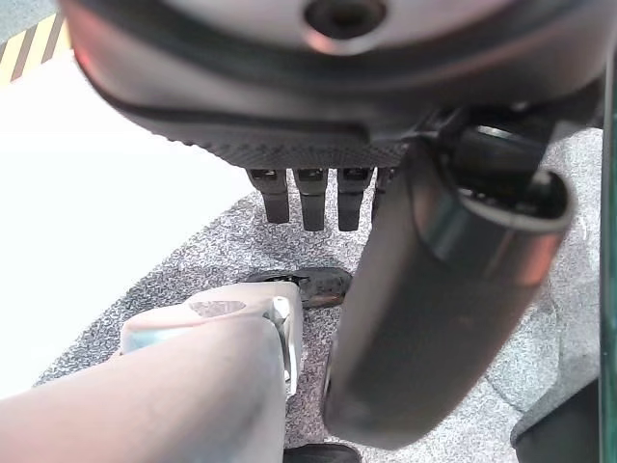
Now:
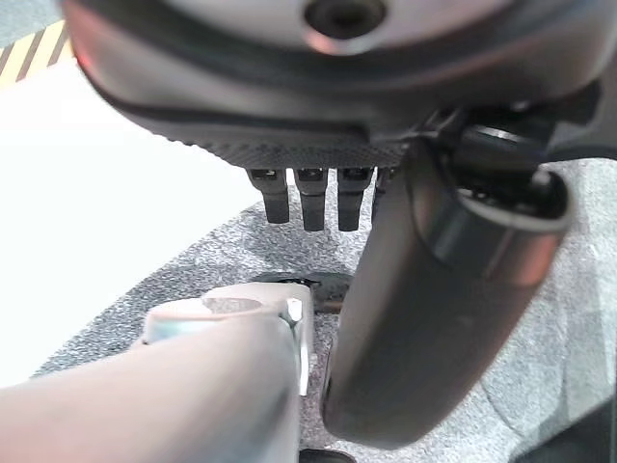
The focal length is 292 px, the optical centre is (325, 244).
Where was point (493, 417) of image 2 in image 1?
[492, 395]
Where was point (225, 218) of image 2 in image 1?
[206, 220]
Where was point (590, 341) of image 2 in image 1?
[585, 313]
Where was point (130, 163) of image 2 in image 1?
[103, 172]
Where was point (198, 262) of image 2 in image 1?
[182, 268]
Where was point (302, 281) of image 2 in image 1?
[289, 278]
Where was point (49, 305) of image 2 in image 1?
[35, 324]
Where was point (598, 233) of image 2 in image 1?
[586, 204]
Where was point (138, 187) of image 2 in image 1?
[113, 196]
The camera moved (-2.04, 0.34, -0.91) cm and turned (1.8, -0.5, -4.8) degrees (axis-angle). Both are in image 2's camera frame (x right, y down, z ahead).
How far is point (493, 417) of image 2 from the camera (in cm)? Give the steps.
Same point in image 1: (492, 395)
Lens distortion: small
With the camera's turn undone = (492, 395) rotated by (-1.8, 0.5, 4.8) degrees = (484, 422)
Parallax in x = 484 − 493 = -9 px, too small to triangulate
Depth by eye ≈ 53.3 cm
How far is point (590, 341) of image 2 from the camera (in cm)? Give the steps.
Same point in image 1: (585, 313)
Lens distortion: small
With the camera's turn undone = (585, 313) rotated by (-1.8, 0.5, 4.8) degrees = (585, 345)
Parallax in x = 585 − 590 = -5 px, too small to triangulate
Depth by eye ≈ 58.1 cm
